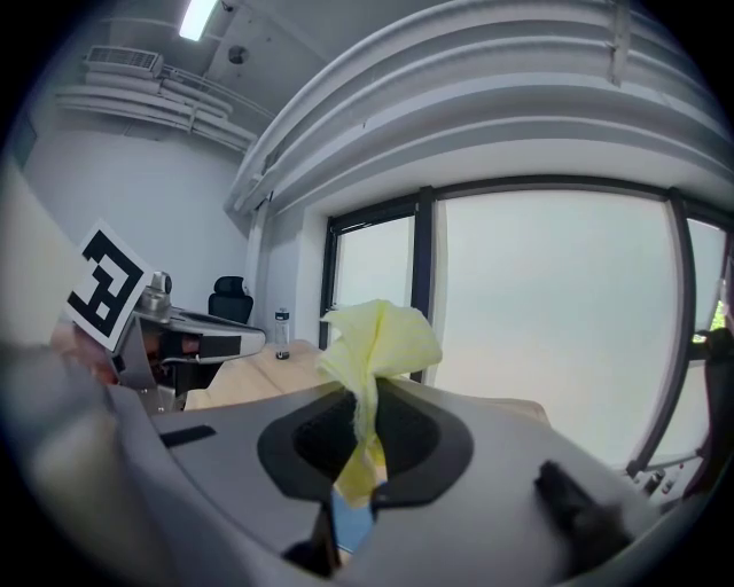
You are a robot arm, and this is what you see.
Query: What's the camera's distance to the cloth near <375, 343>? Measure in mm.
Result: about 107 mm
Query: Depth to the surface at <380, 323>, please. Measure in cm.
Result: about 11.3 cm
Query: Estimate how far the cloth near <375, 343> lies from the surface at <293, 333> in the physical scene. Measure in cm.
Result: about 141.6 cm
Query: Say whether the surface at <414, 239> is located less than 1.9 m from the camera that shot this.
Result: yes
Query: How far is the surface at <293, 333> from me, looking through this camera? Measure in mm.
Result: about 1335 mm
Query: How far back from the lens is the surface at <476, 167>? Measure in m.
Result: about 0.716 m
